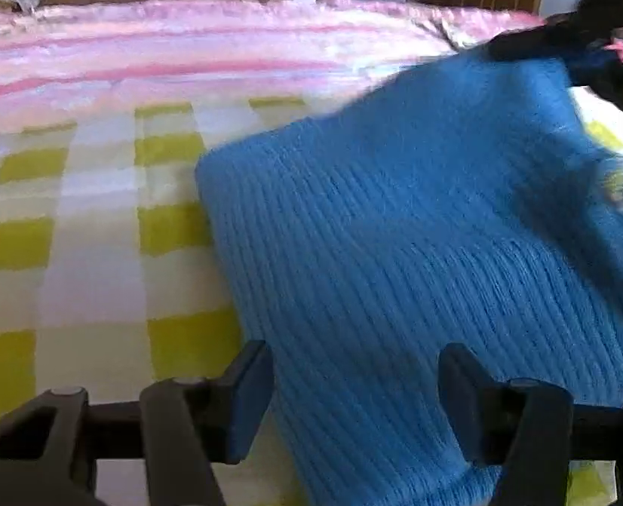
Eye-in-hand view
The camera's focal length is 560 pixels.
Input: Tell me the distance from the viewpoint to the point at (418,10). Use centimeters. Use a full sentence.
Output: The depth of the point at (418,10) is 114.6 centimeters.
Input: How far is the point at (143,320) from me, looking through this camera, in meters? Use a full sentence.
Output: In this image, the depth of the point at (143,320) is roughly 0.260 meters.
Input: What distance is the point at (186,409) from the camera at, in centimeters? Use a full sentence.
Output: The estimated depth of the point at (186,409) from the camera is 9.2 centimeters.
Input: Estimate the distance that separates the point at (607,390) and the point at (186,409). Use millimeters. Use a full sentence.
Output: The Euclidean distance from the point at (607,390) to the point at (186,409) measures 145 millimeters.
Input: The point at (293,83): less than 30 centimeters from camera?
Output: No.
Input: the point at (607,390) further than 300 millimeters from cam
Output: No.
